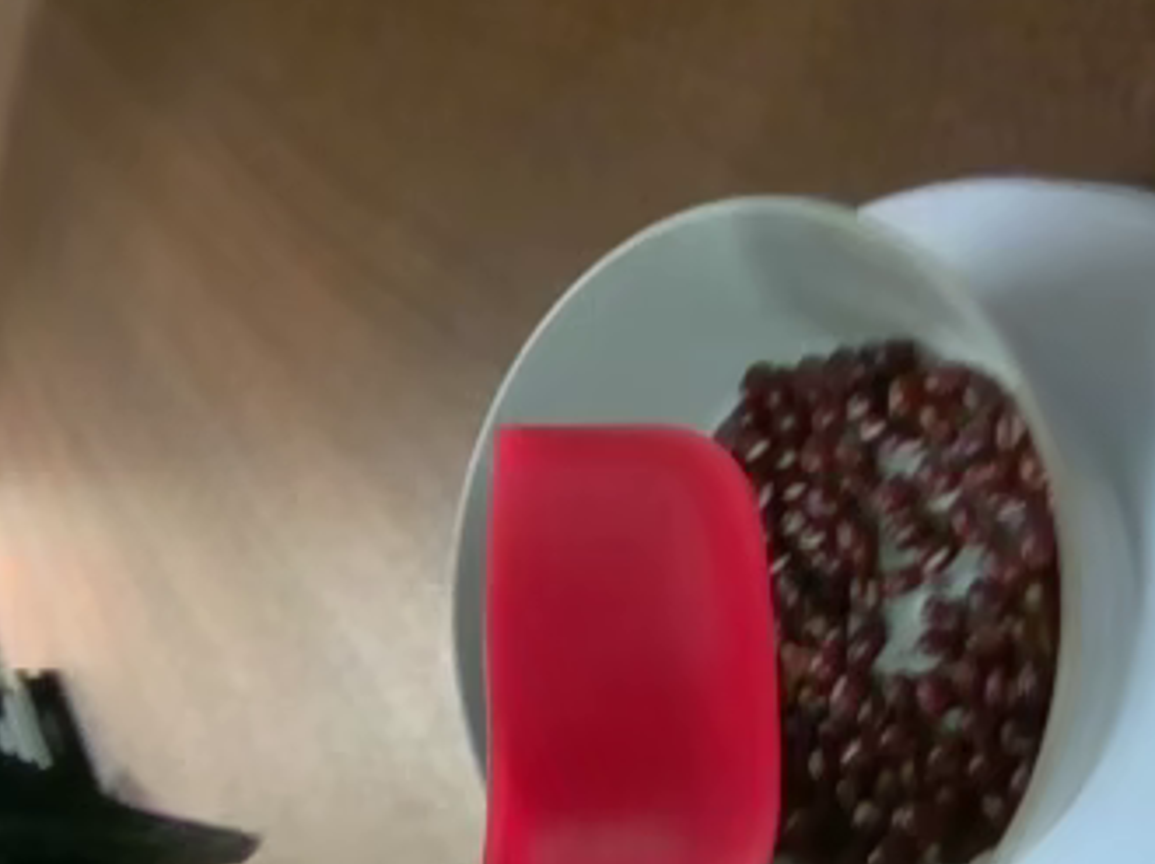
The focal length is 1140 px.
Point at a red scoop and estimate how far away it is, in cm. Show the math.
Location: (635, 648)
Endpoints: (491, 729), (778, 734)
Apparent size = sqrt((778 - 491)^2 + (734 - 729)^2) = 287 px
Real size: about 2.9 cm
Depth = focal length * real size / apparent size = 1140 * 2.9 / 287 = 11.5 cm
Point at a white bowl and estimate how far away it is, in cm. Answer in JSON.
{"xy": [757, 281], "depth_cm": 19.3}
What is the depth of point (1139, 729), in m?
0.165
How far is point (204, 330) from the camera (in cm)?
53.1
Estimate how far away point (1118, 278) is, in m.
0.170
